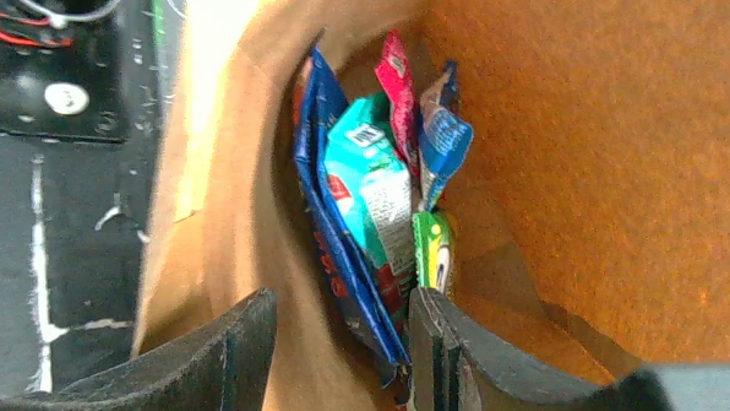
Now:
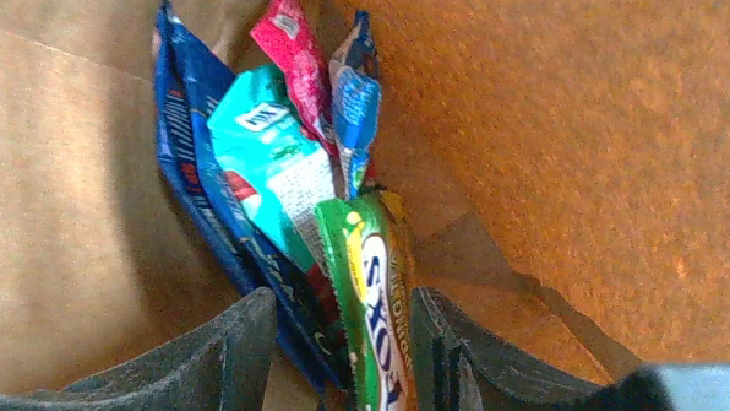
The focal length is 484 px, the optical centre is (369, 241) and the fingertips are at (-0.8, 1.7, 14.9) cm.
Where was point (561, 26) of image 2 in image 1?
[644, 107]
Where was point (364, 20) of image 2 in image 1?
[453, 68]
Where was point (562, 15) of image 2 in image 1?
[648, 100]
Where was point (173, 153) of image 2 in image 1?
[304, 155]
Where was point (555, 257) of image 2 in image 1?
[587, 288]
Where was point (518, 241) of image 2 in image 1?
[552, 273]
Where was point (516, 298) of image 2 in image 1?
[539, 323]
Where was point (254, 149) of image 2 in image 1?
[357, 160]
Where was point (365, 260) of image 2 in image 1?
[436, 264]
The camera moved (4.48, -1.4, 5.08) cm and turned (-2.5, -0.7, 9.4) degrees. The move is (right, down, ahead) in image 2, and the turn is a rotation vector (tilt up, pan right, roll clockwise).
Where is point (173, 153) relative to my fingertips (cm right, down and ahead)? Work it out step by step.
In image 1: (304, 155)
Lens distortion: small
Corrected for the turn = (304, 155) rotated by (2.5, 0.7, -9.4) degrees = (294, 145)
Parallax in x = 294 - 173 = 121 px
Pixels from centre = 294 - 369 = -75 px
Depth = (focal length * move right - pixels from centre * move ahead) / parallax = (484 * 4.48 - (-75) * 5.08) / 121 = (2168.32 - (-381)) / 121 = 2549.32 / 121 = 21.1 cm
Right of the camera = (x - centre x) * depth / focal length = (173 - 369) * 21.1 / 484 = -8.5 cm
Down from the camera = (y - centre y) * depth / focal length = (153 - 241) * 21.1 / 484 = -3.8 cm
Offset = (right, down, depth) - fingertips = (-8.5, -3.8, 21.1) - (-0.8, 1.7, 14.9) = (-7.7, -5.5, 6.2) cm
Between the fingers? no
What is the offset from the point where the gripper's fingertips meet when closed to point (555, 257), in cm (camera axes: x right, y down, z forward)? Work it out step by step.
In image 1: (587, 288)
Lens distortion: small
Corrected for the turn = (587, 288) rotated by (2.5, 0.7, -9.4) degrees = (597, 230)
Parallax in x = 597 - 555 = 42 px
Pixels from centre = 597 - 369 = 228 px
Depth = (focal length * move right - pixels from centre * move ahead) / parallax = (484 * 4.48 - 228 * 5.08) / 42 = (2168.32 - 1158.24) / 42 = 1010.08 / 42 = 24.0 cm
Right of the camera = (x - centre x) * depth / focal length = (555 - 369) * 24.0 / 484 = 9.2 cm
Down from the camera = (y - centre y) * depth / focal length = (257 - 241) * 24.0 / 484 = 0.8 cm
Offset = (right, down, depth) - fingertips = (9.2, 0.8, 24.0) - (-0.8, 1.7, 14.9) = (10.0, -0.9, 9.1) cm
Between the fingers? no
